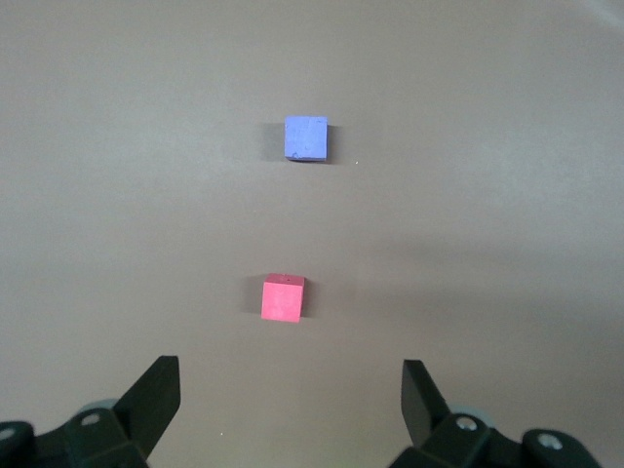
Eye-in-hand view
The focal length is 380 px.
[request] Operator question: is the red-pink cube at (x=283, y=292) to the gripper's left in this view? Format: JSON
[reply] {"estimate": true}
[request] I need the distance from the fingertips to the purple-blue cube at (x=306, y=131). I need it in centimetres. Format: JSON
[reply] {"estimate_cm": 44.1}
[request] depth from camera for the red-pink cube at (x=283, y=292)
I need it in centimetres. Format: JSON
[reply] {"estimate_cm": 58.0}
